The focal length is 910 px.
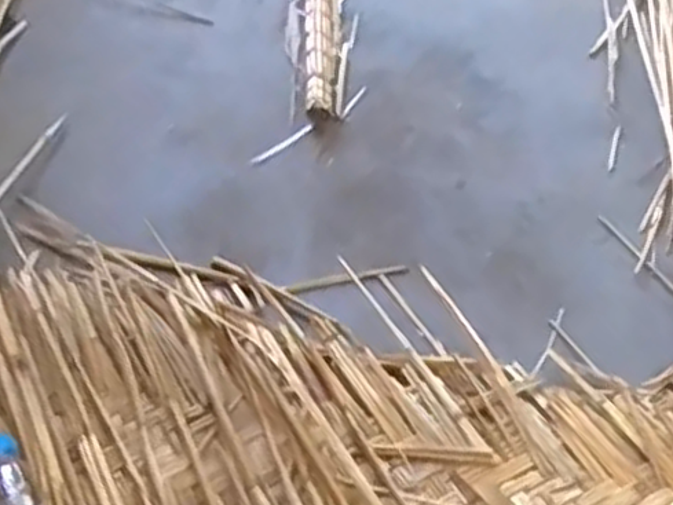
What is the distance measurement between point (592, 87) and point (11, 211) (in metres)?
0.856

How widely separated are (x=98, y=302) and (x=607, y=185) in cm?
68.5

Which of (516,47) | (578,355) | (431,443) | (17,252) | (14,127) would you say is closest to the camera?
(431,443)

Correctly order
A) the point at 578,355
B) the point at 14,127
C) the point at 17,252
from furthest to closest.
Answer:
the point at 14,127 > the point at 17,252 > the point at 578,355

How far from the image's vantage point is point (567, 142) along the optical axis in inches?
52.00

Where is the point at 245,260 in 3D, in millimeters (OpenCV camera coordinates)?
(-112, 13, 1179)

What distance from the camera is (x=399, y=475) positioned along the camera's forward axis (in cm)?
89.4

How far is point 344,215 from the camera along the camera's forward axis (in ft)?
4.030

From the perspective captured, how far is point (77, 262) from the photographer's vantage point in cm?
115.3

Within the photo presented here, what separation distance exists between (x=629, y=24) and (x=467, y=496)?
0.947 meters

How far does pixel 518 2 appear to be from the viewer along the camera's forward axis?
1.573m

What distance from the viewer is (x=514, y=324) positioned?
1.059m

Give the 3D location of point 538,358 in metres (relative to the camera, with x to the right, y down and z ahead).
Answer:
(0.233, 0.122, 1.018)

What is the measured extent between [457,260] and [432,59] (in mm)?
473

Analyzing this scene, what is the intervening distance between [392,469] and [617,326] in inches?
13.63

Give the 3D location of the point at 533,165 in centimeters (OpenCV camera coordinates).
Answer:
(28.4, -12.4, 128.9)

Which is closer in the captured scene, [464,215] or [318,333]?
[318,333]

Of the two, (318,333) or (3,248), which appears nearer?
(318,333)

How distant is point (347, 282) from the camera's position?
1.120 meters

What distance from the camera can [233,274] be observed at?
1.141 meters

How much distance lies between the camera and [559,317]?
1.075 meters

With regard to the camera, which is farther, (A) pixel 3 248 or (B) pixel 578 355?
(A) pixel 3 248

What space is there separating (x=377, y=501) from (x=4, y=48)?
101.2 centimetres
